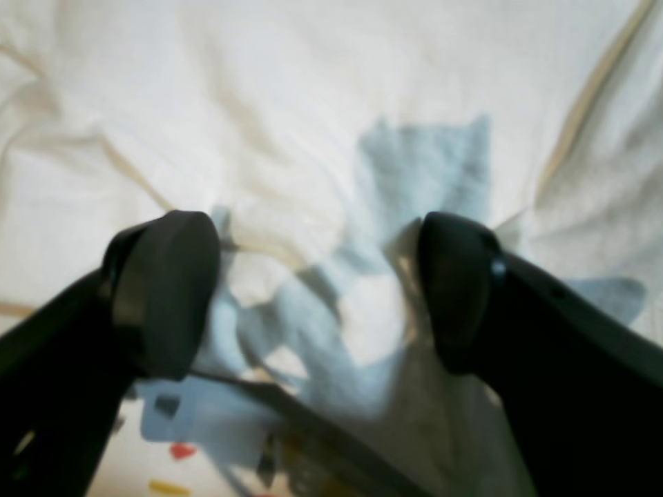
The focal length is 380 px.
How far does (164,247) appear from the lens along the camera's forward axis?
7.8 cm

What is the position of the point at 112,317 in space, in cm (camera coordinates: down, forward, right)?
(1.3, 7.1, -4.3)

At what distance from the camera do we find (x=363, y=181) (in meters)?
0.113

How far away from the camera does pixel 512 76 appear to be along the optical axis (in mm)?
116

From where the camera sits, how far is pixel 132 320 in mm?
71

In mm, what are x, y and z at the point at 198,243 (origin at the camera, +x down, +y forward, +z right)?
(-1, 92, -33)

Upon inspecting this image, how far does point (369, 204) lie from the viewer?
113 millimetres

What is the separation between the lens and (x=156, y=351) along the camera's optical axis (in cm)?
7.7

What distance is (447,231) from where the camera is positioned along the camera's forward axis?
93mm

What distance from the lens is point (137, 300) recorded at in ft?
0.236

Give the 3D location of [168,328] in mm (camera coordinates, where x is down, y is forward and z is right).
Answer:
(18, 82, -36)

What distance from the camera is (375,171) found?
114mm
